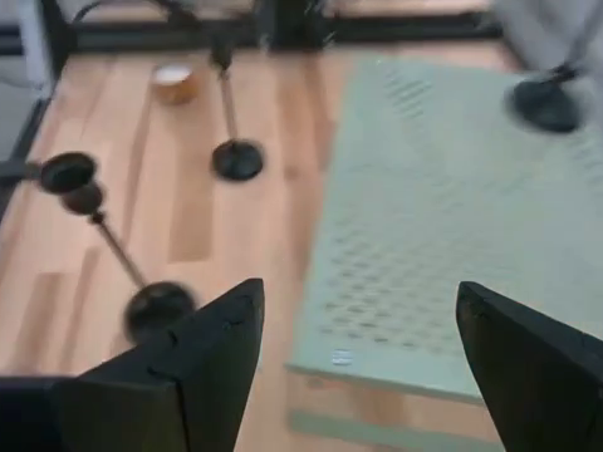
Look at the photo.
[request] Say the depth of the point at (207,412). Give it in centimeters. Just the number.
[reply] 7.0
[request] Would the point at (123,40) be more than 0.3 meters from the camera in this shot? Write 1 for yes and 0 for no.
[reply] 1
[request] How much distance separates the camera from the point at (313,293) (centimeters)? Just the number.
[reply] 25.0
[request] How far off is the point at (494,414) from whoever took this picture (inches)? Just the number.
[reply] 3.4
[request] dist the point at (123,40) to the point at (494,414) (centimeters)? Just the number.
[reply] 75.5
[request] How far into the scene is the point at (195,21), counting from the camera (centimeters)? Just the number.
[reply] 65.1
